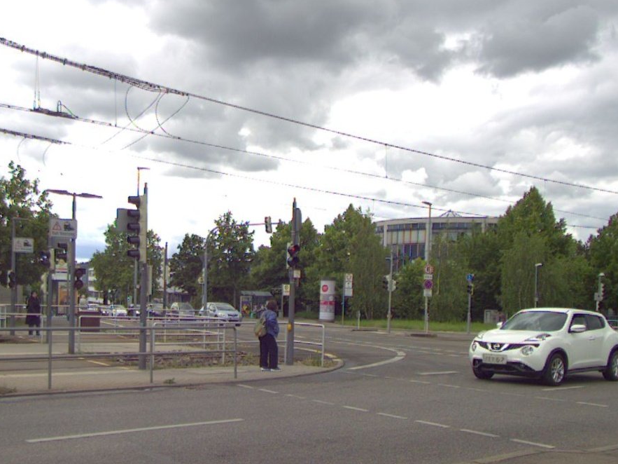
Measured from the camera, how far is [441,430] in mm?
8398

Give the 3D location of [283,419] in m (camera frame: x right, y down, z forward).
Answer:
(-0.31, 2.26, 8.63)

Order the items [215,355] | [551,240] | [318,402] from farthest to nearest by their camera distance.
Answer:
[551,240], [215,355], [318,402]

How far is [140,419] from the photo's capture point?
8.12 metres

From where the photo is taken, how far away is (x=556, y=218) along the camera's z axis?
7181 cm

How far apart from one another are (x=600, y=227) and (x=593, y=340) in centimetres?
6380

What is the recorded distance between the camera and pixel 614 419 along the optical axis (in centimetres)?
977

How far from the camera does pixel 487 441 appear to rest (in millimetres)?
7795

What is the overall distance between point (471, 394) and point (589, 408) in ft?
5.74

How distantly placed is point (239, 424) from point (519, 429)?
3416mm

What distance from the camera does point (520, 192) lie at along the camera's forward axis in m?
73.3

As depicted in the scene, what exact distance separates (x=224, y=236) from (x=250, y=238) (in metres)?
2.86

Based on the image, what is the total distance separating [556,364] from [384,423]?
7.78 metres

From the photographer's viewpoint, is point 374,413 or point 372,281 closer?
point 374,413

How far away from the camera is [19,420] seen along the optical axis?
7533mm

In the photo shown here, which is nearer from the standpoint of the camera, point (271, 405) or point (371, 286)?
point (271, 405)

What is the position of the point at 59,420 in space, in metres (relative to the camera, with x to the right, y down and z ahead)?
(-2.94, 2.14, 7.66)

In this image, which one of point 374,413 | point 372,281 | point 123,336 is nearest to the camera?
point 374,413

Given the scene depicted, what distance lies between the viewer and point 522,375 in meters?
15.7

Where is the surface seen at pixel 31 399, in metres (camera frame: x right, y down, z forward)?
(-3.86, 2.24, 9.02)

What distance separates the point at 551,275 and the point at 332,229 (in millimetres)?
23757

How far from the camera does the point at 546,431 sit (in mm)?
8621

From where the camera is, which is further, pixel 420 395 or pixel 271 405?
pixel 420 395
